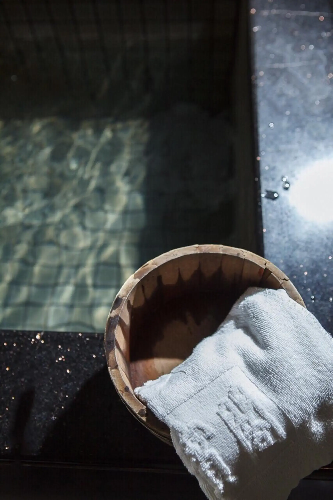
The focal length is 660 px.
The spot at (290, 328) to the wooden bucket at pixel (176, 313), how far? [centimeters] Roughly 16.6cm.
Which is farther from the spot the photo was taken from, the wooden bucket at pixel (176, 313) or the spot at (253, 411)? The wooden bucket at pixel (176, 313).
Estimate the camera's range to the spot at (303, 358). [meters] Roughly 0.624m.
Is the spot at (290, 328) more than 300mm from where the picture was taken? Yep.
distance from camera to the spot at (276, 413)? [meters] Roughly 0.600m.
